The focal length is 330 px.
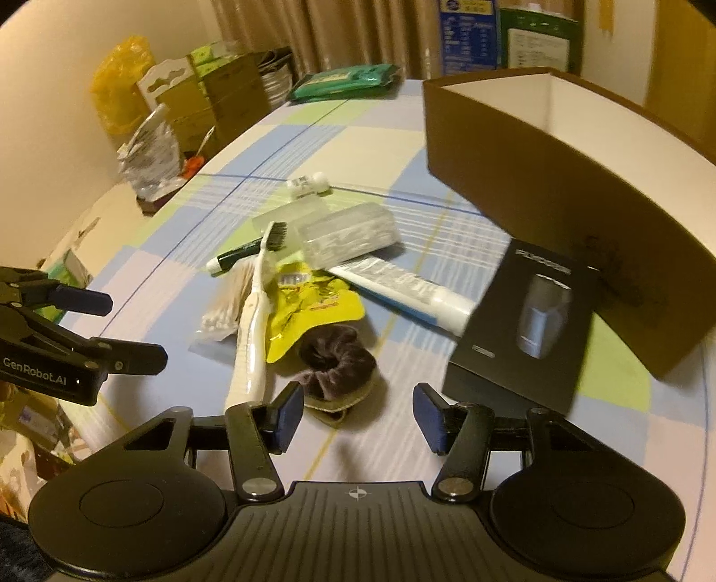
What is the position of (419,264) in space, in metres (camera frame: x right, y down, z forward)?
(0.056, -0.039, 0.292)

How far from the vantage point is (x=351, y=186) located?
383mm

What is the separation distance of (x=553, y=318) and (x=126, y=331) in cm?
39.3

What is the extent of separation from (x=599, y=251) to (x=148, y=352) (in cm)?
31.5

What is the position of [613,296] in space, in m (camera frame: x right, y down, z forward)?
(0.199, -0.010, 0.204)

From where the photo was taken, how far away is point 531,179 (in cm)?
23.2

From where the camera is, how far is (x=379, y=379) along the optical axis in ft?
0.760

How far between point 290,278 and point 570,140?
1.458 feet

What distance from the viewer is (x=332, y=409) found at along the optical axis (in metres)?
0.193

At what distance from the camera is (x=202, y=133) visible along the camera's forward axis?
40.95 inches

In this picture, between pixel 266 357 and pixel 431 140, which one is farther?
pixel 431 140

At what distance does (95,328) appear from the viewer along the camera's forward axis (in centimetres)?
31.3

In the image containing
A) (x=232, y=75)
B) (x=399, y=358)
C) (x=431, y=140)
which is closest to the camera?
(x=399, y=358)

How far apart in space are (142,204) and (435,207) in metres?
1.096

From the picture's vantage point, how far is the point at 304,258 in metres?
0.308

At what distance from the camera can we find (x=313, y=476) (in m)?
0.197

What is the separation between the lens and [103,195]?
1.229 metres

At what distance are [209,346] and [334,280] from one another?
0.409 feet

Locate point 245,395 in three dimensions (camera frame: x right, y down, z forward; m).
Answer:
(-0.082, 0.063, 0.230)

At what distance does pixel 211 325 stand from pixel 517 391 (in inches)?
9.13

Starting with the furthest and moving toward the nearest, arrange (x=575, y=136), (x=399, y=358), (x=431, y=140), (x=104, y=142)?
(x=104, y=142) > (x=575, y=136) > (x=431, y=140) > (x=399, y=358)

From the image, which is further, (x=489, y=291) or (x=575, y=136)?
(x=575, y=136)

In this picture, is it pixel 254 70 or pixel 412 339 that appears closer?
pixel 412 339
